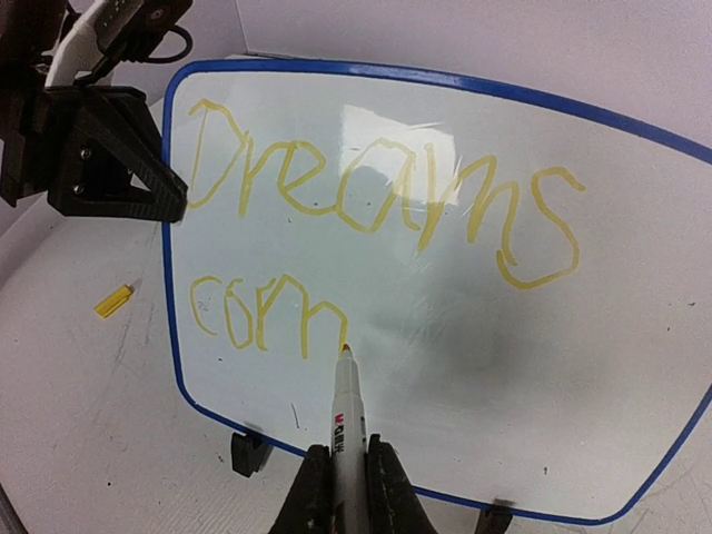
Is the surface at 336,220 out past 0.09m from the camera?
yes
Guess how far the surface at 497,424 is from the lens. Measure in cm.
The z-distance from the camera to the surface at 497,424 is 16.6cm.
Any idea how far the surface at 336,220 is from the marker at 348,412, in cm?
The 3D distance between the surface at 336,220 and the marker at 348,412 comes to 8.2cm.
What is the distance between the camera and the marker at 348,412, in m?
The camera sees the marker at 348,412 at a depth of 0.108m.
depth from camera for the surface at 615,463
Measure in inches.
The surface at 615,463 is at a depth of 5.9in.
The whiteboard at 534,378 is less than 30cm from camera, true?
yes
